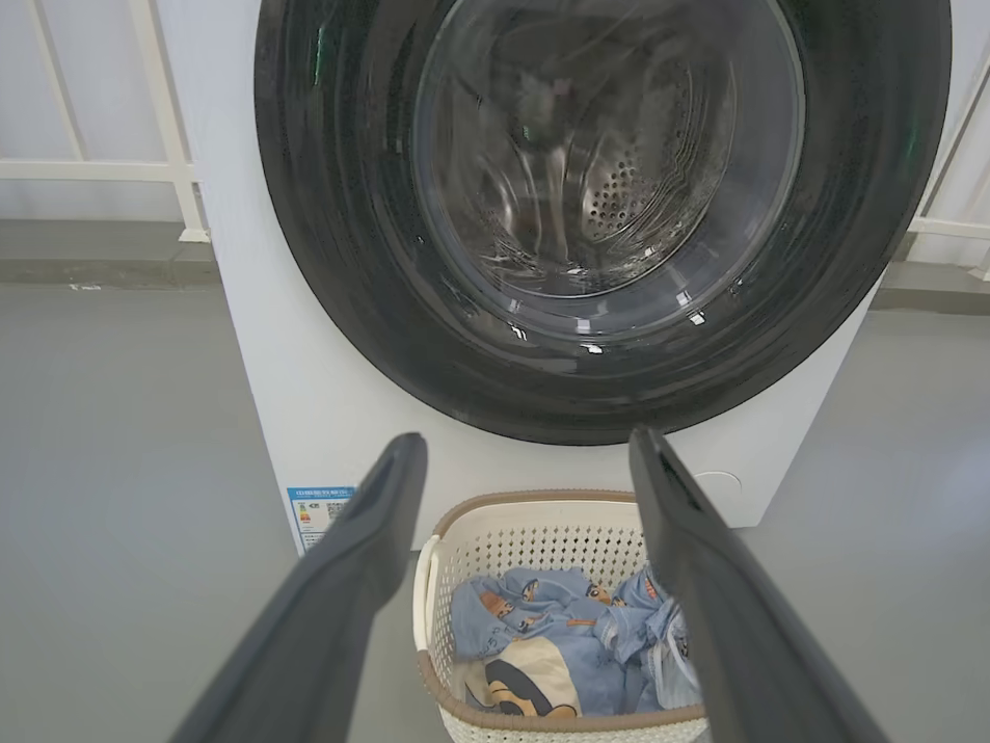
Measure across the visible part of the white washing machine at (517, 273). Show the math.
True span ~ 52.0 cm
Edge pixels: (222, 273), (880, 273)
Apparent span = 880 - 222 = 658 px
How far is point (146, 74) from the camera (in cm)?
96.4
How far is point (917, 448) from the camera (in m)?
0.896
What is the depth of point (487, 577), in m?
0.555
